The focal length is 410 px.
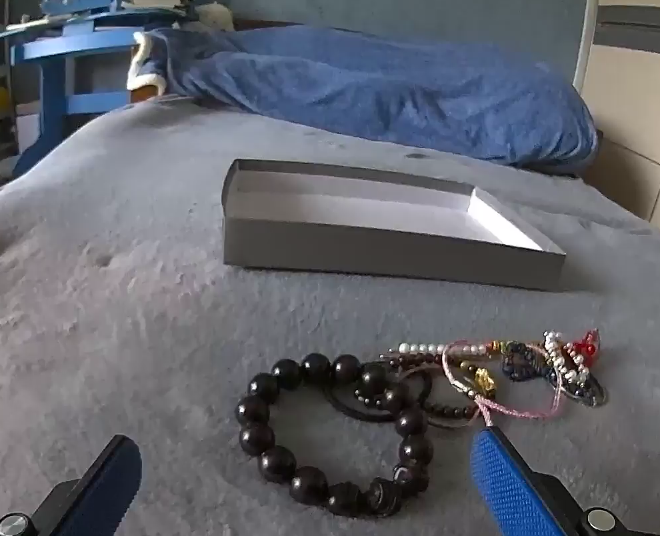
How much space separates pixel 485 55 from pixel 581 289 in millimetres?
1150

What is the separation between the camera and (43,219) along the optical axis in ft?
0.994

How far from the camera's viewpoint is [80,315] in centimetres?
20.6

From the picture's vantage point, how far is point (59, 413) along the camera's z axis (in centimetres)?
14.2

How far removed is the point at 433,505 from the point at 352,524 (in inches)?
1.31

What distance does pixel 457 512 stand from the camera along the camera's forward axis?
0.131 m

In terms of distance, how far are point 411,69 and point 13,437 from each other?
130.1 centimetres

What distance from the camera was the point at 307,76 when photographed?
1073 mm

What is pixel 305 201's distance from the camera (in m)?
0.429

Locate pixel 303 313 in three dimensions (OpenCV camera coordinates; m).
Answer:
(-0.016, 0.027, 0.244)

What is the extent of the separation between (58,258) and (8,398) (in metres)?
0.147

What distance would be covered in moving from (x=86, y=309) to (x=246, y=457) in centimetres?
14.1

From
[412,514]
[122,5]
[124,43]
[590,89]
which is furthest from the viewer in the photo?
[590,89]

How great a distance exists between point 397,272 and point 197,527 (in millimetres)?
224

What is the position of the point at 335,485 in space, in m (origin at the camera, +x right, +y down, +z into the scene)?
(0.002, 0.077, 0.131)

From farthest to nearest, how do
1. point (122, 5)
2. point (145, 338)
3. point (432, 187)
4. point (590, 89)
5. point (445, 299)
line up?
1. point (590, 89)
2. point (122, 5)
3. point (432, 187)
4. point (445, 299)
5. point (145, 338)

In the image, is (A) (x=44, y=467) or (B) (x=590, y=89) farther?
(B) (x=590, y=89)

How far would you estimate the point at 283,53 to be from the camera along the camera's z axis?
1.216 meters

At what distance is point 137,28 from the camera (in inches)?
46.61

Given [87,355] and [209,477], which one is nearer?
[209,477]

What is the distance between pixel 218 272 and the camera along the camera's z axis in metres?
0.275

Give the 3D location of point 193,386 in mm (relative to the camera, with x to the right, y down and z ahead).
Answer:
(-63, 53, 175)

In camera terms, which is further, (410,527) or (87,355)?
(87,355)
